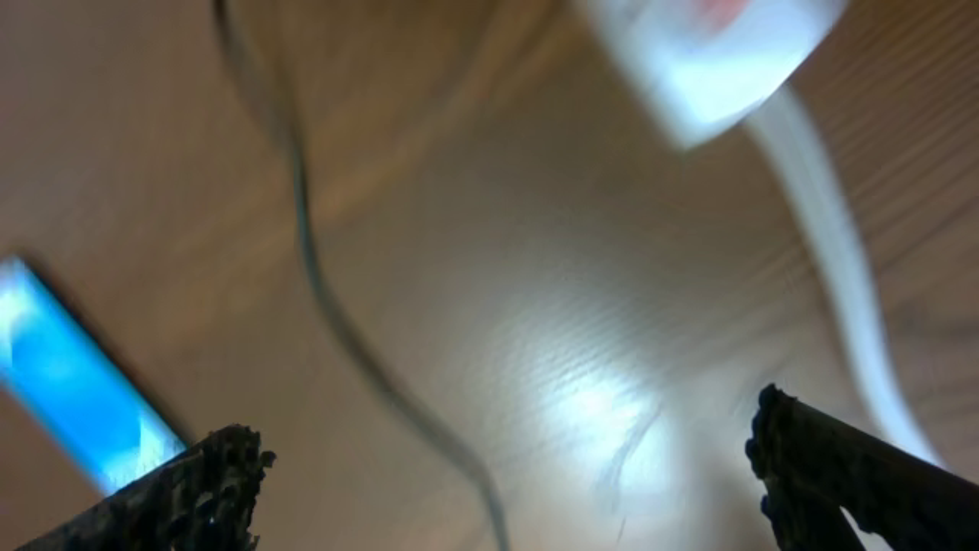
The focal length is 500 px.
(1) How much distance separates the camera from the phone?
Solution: 0.302 m
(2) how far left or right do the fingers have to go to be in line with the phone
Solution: 0.260 m left
